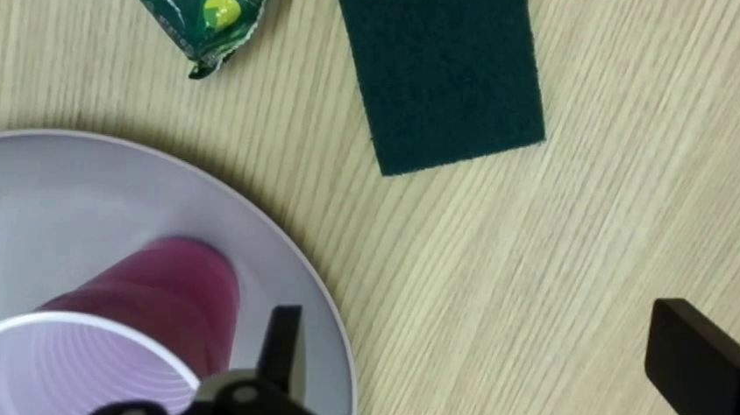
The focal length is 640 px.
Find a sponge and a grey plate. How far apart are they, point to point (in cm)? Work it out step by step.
Sponge: pixel (430, 1), depth ≈ 24.5 cm
Grey plate: pixel (21, 208), depth ≈ 30.2 cm
Difference across the image ≈ 20.0 cm
Depth difference = 30.2 - 24.5 = 5.7 cm
Total distance = √(difference across the image² + depth difference²) = √(20.0² + 5.7²) = 20.8 cm
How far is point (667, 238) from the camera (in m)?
0.295
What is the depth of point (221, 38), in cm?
25.3
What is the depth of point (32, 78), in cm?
28.4
